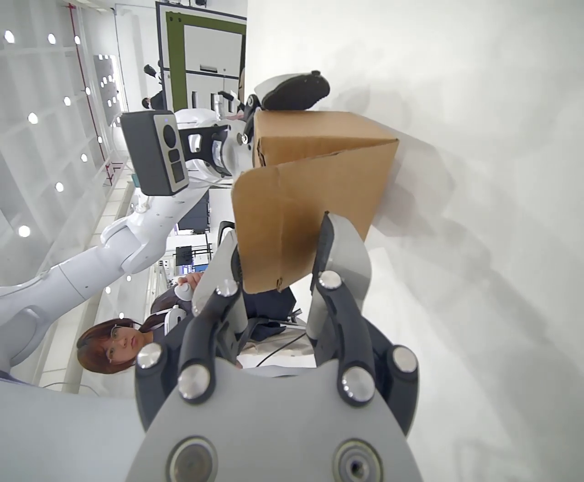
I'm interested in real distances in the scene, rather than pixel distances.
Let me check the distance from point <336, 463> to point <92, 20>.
783.4 centimeters.

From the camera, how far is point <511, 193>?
9.3 centimeters.

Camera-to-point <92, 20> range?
436.4 centimeters.

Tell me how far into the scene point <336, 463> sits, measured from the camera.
4.3 centimeters.

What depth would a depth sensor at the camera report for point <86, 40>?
451.6 centimeters.

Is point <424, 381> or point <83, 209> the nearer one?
Point <424, 381>.

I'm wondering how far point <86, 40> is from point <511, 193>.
783.4 centimeters.

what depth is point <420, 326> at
15.0 centimeters.

